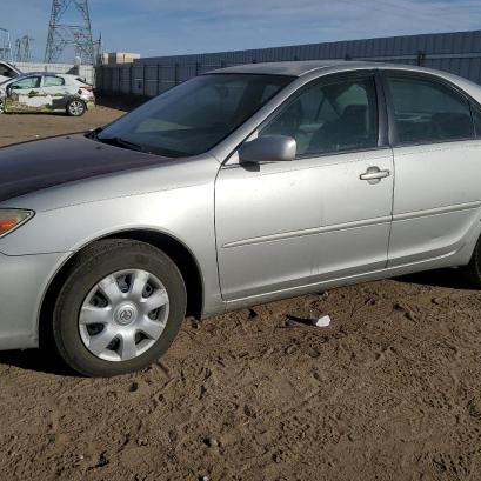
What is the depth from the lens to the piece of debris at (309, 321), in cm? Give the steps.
Edge pixels: (288, 319), (331, 319)
Physical size across the view: about 26.9 cm
Apparent size = 331 - 288 = 43 px
Focal length: about 580 px
Depth = focal length * physical size / apparent size = 580 * 26.9 / 43 = 362.8 cm
